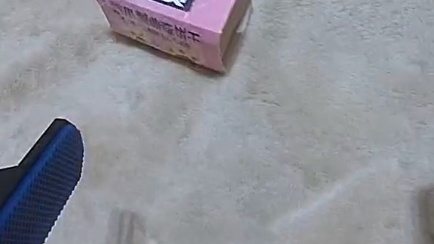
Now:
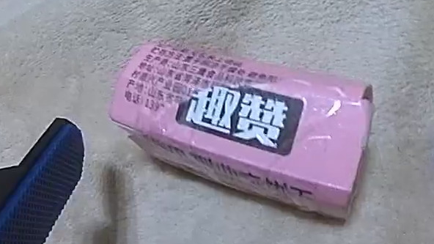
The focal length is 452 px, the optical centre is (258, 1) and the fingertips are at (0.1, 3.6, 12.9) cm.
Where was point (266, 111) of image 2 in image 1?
out of view
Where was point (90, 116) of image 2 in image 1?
[78, 6]
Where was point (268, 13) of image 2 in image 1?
out of view
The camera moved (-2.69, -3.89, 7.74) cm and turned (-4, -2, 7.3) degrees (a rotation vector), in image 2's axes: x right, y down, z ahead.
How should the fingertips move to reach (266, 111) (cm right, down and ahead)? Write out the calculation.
In image 1: out of view, so can't triangulate
Depth ≈ 9.9 cm
Right of the camera = (x − centre x) × depth / focal length = (266 − 258) × 9.9 / 452 = 0.2 cm
Down from the camera = (y − centre y) × depth / focal length = (111 − 1) × 9.9 / 452 = 2.4 cm
From the fingertips = (right, down, depth) − fingertips = (0.2, 2.4, 9.9) − (0.1, 3.6, 12.9) = (0.1, -1.2, -3.0) cm
Would closing now pinch that exact spot? no
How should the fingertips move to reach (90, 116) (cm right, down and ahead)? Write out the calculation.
In image 1: (78, 6)
Lens distortion: noticeable, but triangulation still works here
Corrected for the turn = (78, 6) rotated by (4, 2, -7.3) degrees = (96, -4)
Disparity in y = -4 − 116 = -120 px
Pixels from centre = -4 − 1 = -5 px
Depth = (focal length × move down − pixels from centre × move ahead) / disparity = (452 × (-3.89) − (-5) × 7.74) / (-120) = (-1758.28 − (-38.7)) / (-120) = -1719.58 / (-120) = 14.3 cm
Right of the camera ≈ -5.7 cm
Down from the camera ≈ 3.9 cm
From the fingertips = (right, down, depth) − fingertips = (-5.7, 3.9, 14.3) − (0.1, 3.6, 12.9) = (-5.8, 0.3, 1.4) cm
Would closing now pinch that exact spot? no
